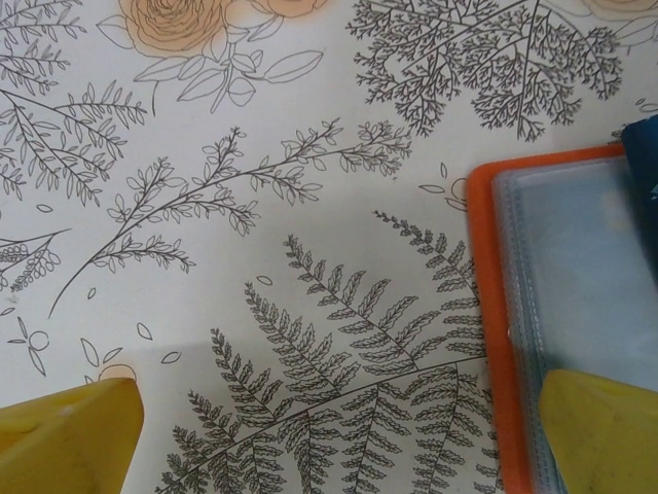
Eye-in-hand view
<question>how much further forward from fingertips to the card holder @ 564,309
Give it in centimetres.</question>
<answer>The card holder @ 564,309 is 2.3 centimetres ahead.</answer>
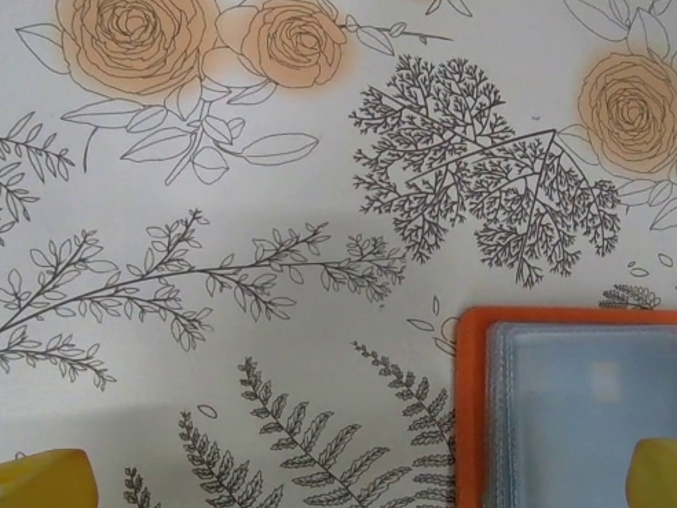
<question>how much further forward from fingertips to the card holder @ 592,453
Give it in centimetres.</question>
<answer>The card holder @ 592,453 is 3.7 centimetres ahead.</answer>
